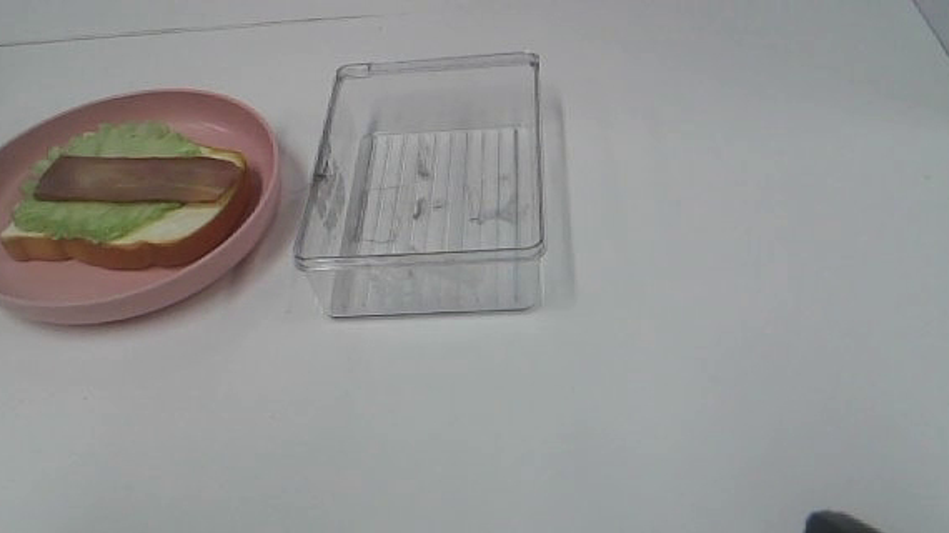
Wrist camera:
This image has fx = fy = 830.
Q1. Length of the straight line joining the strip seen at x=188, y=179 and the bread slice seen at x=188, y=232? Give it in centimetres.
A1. 4.3 cm

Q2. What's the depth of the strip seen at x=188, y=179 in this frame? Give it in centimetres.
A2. 51.0 cm

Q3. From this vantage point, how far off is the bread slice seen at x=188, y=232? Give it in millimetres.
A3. 487 mm

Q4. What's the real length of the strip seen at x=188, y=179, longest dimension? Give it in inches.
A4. 4.8 in

